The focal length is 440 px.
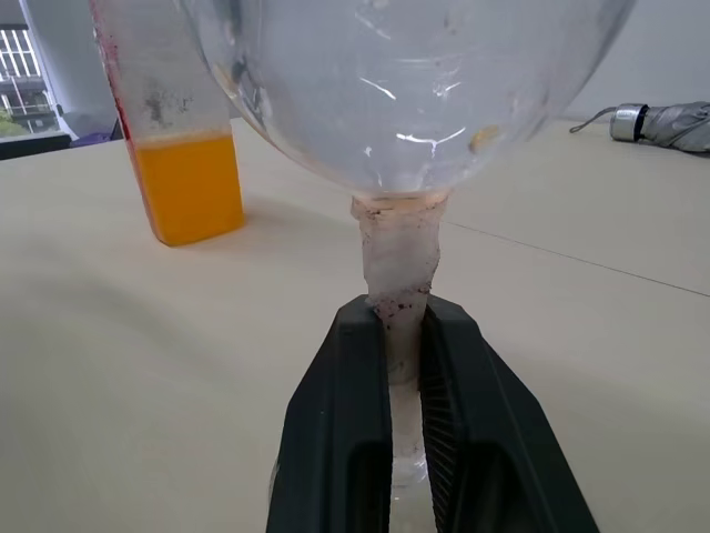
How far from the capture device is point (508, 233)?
26.6 cm

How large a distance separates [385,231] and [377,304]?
14 millimetres

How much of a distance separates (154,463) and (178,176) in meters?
0.19

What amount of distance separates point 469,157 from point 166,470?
0.12m

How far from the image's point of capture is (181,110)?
263 millimetres

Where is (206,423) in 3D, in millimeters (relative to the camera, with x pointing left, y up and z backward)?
(47, -51, -144)

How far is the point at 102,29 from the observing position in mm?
219

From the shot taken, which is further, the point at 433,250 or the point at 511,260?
the point at 511,260

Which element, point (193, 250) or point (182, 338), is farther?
point (193, 250)

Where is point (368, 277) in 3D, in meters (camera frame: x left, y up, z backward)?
(-0.004, -0.002, -0.083)

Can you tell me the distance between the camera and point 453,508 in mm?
66

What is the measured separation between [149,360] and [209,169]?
14.6cm

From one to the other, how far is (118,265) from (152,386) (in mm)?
136

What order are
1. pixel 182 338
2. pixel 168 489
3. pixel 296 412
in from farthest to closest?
1. pixel 182 338
2. pixel 168 489
3. pixel 296 412

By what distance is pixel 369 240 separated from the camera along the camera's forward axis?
0.262ft

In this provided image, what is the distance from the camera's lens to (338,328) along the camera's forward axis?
0.257ft

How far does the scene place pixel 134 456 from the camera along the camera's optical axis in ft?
0.44

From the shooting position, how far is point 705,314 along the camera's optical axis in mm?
180

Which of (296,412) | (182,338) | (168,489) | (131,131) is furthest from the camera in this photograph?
(131,131)

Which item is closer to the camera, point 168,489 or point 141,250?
point 168,489

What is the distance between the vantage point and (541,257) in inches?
9.29

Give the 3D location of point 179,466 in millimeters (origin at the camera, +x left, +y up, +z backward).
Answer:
(51, -59, -129)

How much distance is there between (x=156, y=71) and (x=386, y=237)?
228 millimetres
